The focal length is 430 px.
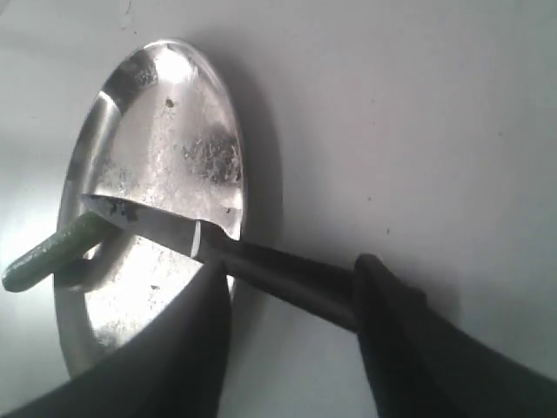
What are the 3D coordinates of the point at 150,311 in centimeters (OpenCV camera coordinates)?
(-8.0, 7.6, 27.0)

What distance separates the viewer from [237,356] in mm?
214

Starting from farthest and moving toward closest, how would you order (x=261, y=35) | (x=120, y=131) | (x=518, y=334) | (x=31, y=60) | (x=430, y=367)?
(x=31, y=60), (x=120, y=131), (x=261, y=35), (x=518, y=334), (x=430, y=367)

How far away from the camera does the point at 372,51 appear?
190 mm

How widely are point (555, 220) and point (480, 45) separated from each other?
0.068 m

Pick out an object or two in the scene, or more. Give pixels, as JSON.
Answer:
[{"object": "knife", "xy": [287, 280]}]

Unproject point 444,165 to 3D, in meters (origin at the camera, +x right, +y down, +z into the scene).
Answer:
(0.061, -0.009, 0.159)

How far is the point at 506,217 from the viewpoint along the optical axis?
0.142m

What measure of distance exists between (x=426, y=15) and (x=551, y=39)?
0.049m

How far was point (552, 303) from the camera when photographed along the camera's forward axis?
12.9 cm

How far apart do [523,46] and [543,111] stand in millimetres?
25

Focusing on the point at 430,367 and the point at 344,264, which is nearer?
the point at 430,367

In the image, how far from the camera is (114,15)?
40.4 cm

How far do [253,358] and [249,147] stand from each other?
0.356ft

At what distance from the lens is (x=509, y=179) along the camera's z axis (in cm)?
14.3

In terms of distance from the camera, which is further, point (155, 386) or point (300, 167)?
point (300, 167)

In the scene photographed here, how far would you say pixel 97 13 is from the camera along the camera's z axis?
437 millimetres

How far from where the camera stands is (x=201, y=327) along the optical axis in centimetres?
9.7
